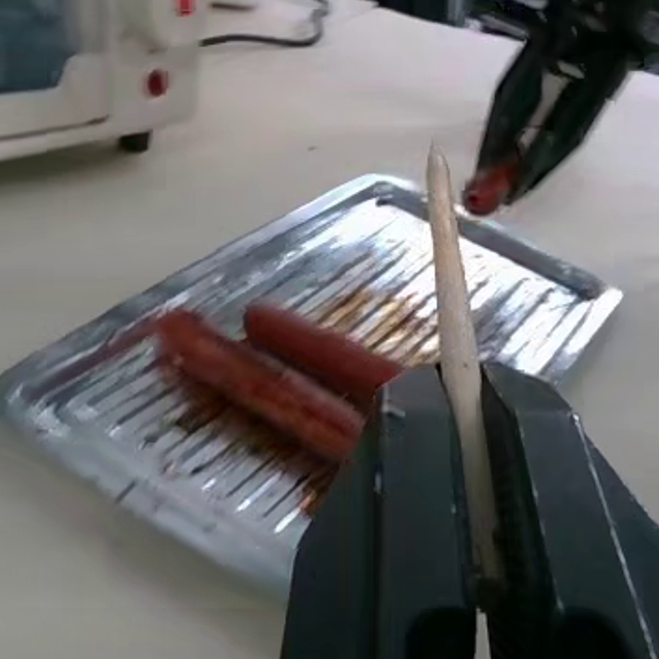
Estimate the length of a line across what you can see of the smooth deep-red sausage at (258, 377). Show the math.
Actual size ≈ 1.7 cm
Edge pixels: (241, 407), (269, 360)
Apparent size = √((269 - 241)² + (407 - 360)²) = 55 px
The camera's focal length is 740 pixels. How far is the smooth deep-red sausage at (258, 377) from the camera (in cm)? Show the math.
Distance = focal length × actual size / apparent size = 740 × 1.7 / 55 = 22.9 cm
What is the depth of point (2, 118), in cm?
29.7
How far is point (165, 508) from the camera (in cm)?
18.9
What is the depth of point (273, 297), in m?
0.28
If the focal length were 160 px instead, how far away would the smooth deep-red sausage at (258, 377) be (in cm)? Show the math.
Distance = focal length × actual size / apparent size = 160 × 1.7 / 55 = 4.9 cm
